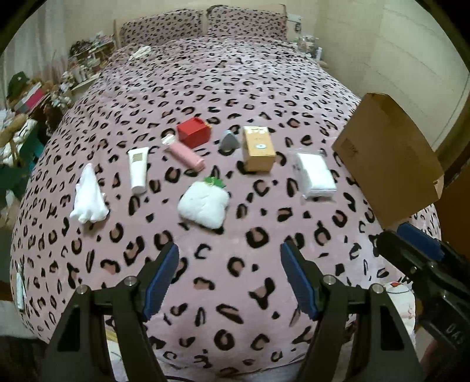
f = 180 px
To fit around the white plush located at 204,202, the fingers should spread 6.9 cm.
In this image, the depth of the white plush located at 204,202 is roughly 26.5 cm.
